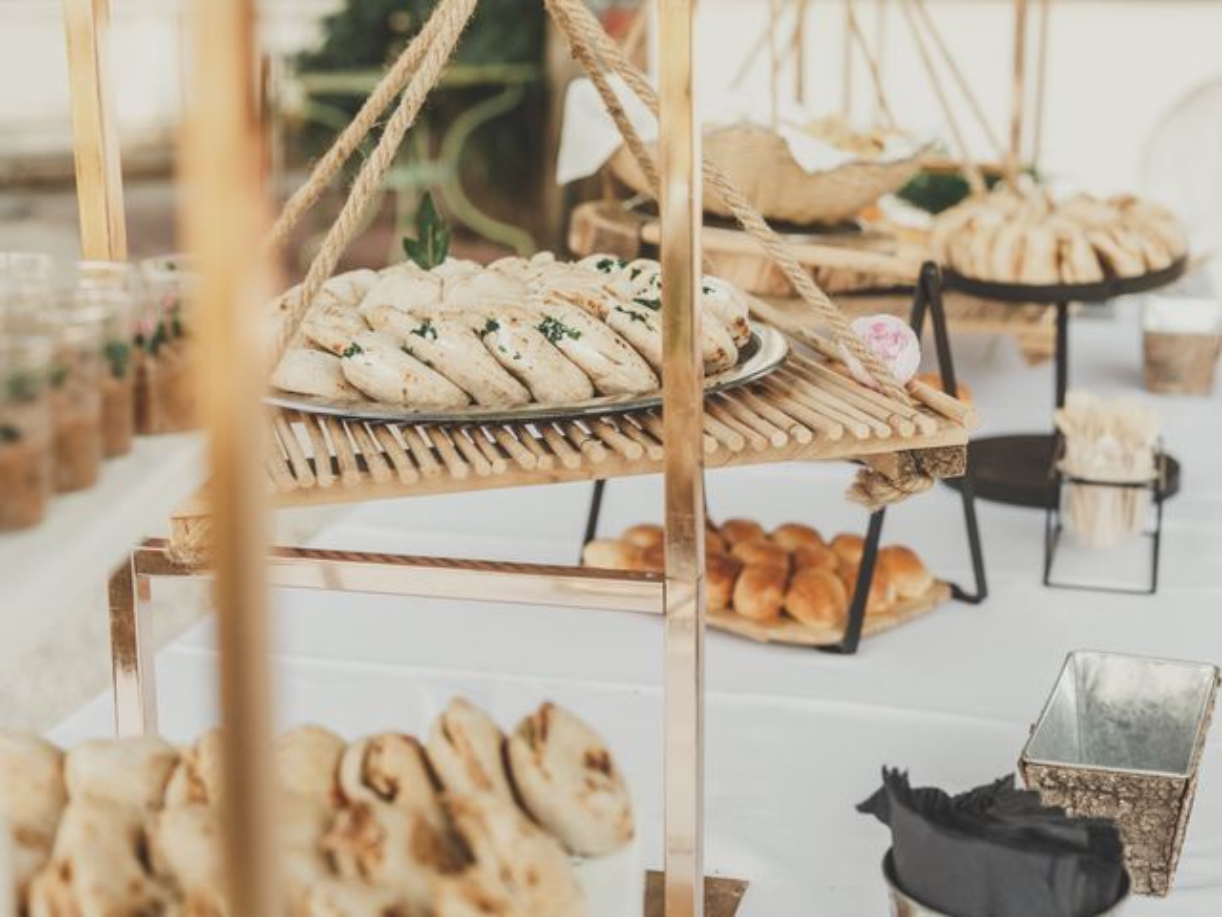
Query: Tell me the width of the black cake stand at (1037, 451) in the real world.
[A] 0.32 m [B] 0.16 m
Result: [A]
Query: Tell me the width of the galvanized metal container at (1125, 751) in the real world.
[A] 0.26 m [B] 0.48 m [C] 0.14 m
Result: [C]
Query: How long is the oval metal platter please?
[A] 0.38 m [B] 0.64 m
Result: [A]
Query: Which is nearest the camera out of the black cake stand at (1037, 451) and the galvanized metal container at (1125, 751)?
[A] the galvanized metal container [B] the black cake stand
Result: [A]
